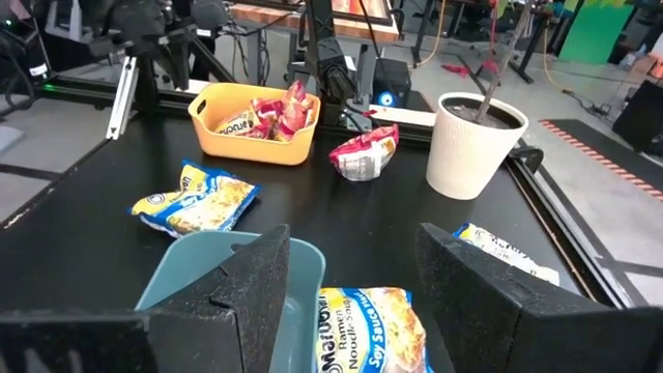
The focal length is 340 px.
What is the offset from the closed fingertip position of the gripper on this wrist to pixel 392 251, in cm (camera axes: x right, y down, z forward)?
(7.3, 7.1, 33.6)

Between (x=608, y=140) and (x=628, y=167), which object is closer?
(x=628, y=167)

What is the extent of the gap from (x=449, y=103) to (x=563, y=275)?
0.292m

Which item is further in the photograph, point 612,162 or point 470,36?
point 470,36

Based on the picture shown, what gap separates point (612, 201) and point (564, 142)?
0.779 metres

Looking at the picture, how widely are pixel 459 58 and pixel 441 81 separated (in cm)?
96.8

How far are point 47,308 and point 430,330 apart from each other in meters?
0.388

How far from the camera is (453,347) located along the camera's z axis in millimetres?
83

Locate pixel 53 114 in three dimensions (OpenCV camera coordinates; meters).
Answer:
(-1.808, -0.452, 2.189)

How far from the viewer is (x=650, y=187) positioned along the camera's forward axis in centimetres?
229.5

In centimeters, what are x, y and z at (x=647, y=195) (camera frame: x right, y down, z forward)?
(211.0, 7.9, 220.6)

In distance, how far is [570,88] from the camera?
3.783 meters

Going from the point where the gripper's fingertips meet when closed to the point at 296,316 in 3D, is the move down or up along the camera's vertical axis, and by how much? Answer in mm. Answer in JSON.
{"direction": "down", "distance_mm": 119}

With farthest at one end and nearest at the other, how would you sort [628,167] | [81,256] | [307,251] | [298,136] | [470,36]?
[470,36] > [628,167] > [298,136] > [81,256] > [307,251]

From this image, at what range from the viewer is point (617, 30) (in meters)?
4.228

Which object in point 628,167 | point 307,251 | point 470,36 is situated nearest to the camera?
point 307,251

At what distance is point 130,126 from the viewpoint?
2.013 feet

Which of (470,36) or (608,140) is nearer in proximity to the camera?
(608,140)

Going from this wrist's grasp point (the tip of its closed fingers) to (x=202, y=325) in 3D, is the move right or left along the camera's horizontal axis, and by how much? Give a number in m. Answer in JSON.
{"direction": "left", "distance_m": 0.029}

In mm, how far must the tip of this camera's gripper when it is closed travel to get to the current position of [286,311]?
276

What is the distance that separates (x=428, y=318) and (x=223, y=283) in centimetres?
35.4

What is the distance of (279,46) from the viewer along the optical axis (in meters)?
2.572

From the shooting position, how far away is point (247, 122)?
54.5 centimetres

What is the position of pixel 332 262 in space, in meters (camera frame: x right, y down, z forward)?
(0.004, 0.098, 0.418)

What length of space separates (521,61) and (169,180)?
477.6 cm

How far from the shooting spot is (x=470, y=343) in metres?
0.075

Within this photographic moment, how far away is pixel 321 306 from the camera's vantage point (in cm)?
32.3
